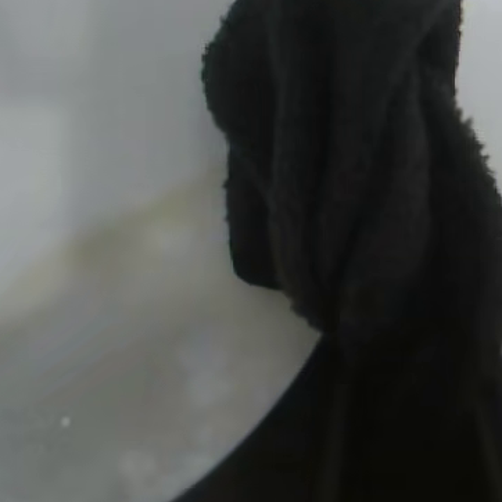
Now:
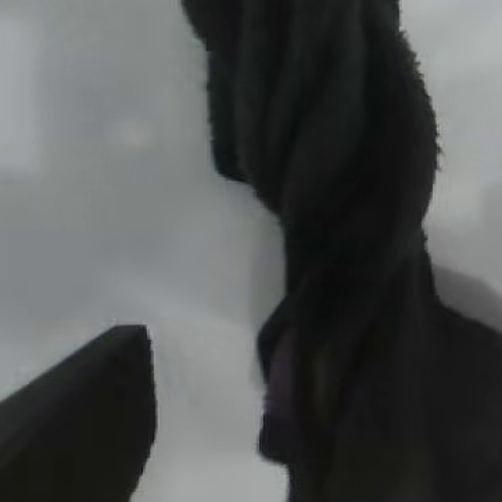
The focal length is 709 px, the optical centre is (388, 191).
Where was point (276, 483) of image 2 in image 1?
out of view
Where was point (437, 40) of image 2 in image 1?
out of view
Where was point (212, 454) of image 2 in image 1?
out of view
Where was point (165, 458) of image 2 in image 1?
out of view
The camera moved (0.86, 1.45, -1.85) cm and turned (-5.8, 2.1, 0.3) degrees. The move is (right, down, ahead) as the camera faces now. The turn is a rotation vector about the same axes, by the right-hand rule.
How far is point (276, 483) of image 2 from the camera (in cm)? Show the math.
In image 1: out of view, so can't triangulate
Depth ≈ 15.2 cm
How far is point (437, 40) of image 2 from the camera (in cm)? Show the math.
In image 1: out of view, so can't triangulate
Depth ≈ 14.3 cm
